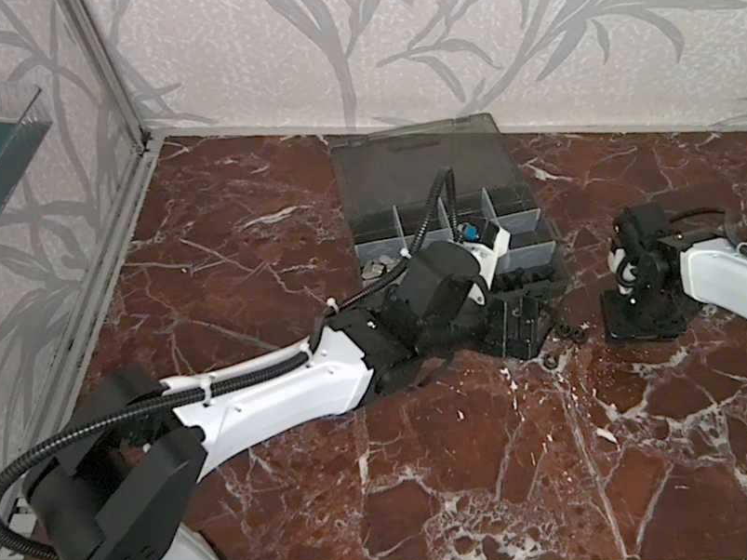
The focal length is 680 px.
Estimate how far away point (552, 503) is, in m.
0.84
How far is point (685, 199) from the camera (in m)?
1.16
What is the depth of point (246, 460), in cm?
86.9
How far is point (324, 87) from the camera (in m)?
1.21
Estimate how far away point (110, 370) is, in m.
0.95
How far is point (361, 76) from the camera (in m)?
1.19
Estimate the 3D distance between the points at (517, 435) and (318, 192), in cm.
51.3
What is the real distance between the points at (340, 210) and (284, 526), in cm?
47.9
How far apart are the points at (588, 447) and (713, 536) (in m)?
0.17
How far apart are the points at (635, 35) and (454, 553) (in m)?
0.82
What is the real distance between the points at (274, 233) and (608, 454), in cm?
59.6
